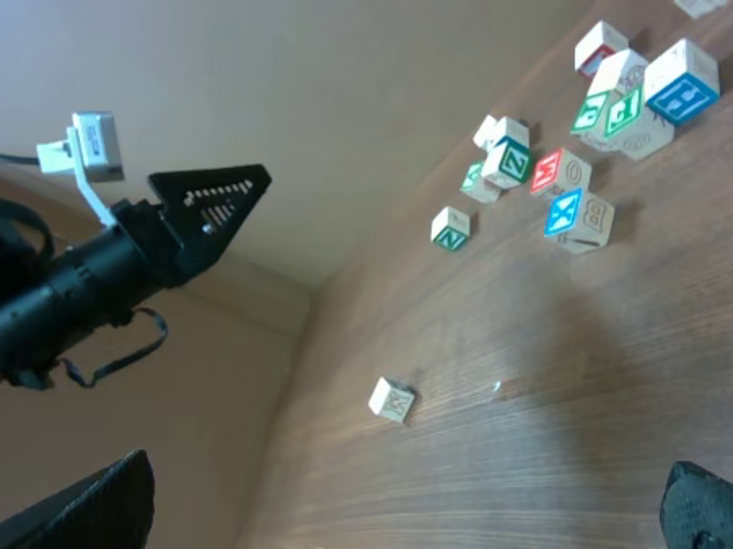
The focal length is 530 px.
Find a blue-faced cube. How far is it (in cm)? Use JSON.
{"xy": [683, 83], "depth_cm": 30.6}
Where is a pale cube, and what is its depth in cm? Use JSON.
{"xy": [393, 396], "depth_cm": 50.1}
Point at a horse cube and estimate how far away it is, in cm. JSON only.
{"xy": [564, 171], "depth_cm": 38.5}
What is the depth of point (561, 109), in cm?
47.8
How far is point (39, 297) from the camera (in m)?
0.330
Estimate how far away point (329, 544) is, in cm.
54.6
